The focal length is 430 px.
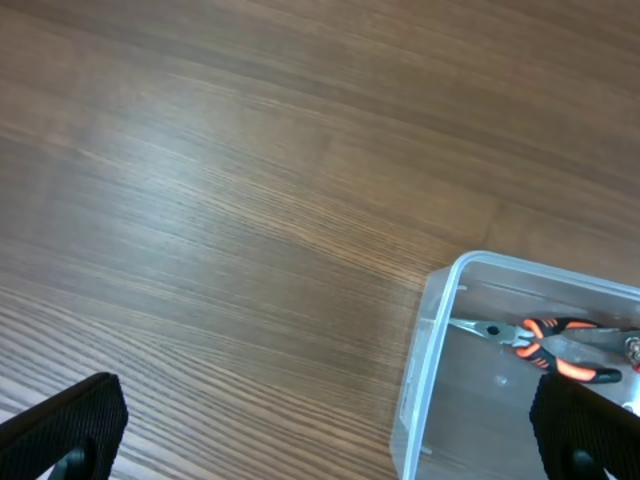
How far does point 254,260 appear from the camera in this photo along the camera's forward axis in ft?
1.221

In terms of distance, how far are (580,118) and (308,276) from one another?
0.294m

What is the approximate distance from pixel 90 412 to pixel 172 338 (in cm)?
29.5

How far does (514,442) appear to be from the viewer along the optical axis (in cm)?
36.4

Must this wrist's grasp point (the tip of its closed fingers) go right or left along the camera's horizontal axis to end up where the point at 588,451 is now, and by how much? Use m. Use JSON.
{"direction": "right", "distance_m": 0.046}

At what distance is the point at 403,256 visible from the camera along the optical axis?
377 mm

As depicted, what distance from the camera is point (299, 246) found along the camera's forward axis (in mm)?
375

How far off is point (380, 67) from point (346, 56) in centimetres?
3.3

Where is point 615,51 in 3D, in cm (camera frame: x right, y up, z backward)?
(28.4, 18.2, -40.4)

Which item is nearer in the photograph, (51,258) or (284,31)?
(51,258)

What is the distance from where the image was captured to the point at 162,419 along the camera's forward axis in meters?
0.357

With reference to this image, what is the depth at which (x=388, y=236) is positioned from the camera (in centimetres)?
37.8

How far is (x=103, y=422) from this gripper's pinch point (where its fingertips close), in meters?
0.047

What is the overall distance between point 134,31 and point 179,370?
0.300 meters

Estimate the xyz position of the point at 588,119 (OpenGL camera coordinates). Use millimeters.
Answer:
(253, 113, -396)

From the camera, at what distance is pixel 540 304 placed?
1.239 feet

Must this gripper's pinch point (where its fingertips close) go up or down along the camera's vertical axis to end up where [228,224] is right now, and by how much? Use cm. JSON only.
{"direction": "up", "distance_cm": 4.7}

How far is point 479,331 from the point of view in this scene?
0.367 metres

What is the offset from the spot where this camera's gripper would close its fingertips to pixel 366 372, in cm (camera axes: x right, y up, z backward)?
(3.7, -7.9, -27.1)

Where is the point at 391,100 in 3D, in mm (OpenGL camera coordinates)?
(65, 127, -392)

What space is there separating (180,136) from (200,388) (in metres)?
0.215

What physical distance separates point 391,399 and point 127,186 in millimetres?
290

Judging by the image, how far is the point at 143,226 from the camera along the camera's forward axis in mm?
372

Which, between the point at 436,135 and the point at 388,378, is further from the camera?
the point at 436,135
